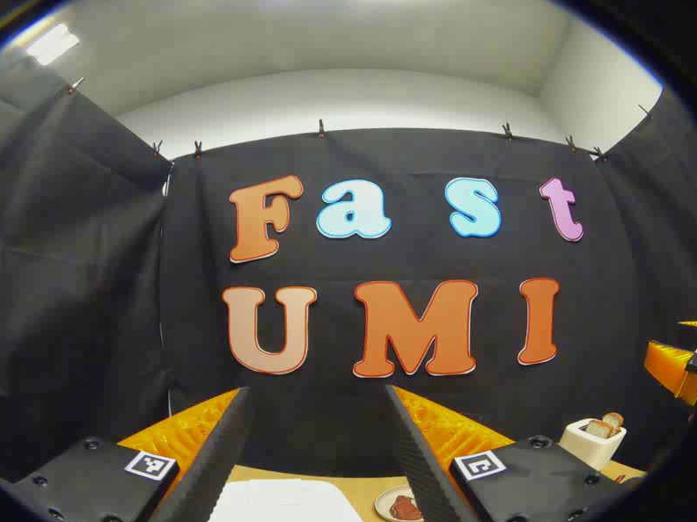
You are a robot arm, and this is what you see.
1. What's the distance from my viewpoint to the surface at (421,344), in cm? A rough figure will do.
74 centimetres
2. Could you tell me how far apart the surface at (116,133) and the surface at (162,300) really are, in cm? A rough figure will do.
80 centimetres
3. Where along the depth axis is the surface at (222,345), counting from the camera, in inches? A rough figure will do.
34 inches
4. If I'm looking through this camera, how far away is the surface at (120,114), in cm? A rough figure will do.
174 centimetres
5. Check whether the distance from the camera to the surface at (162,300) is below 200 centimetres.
yes
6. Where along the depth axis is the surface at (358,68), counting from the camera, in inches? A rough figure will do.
69 inches
